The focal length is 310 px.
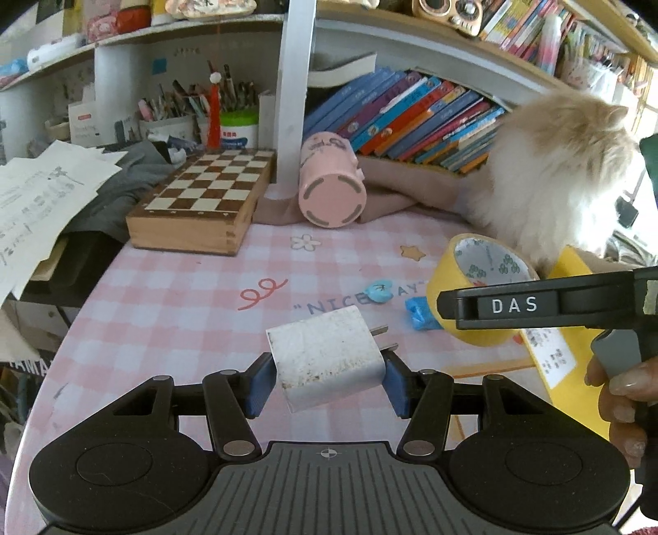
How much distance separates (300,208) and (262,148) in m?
0.230

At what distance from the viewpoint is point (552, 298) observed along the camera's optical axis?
0.312 feet

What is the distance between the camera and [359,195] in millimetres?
378

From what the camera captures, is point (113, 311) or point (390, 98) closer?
point (113, 311)

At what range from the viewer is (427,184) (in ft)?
1.542

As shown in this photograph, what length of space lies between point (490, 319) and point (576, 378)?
19.7 centimetres

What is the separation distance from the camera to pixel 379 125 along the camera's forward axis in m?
0.531

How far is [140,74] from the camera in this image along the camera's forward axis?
51.9 cm

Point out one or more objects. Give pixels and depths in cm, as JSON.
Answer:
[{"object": "scuffed white charger", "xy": [326, 358], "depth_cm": 13.1}, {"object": "pink checked tablecloth", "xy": [172, 296], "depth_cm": 28.4}]

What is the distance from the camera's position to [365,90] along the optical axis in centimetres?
48.9

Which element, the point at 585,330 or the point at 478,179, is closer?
the point at 585,330

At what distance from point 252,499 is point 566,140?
36.2 centimetres

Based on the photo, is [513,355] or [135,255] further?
[135,255]

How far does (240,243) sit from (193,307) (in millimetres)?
110

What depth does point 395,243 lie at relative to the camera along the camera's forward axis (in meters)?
0.409

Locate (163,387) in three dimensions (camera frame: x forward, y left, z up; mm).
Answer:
(82, 52, -32)

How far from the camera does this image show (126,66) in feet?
1.478

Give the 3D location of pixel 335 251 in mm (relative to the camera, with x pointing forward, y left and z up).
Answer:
(375, -6, 40)
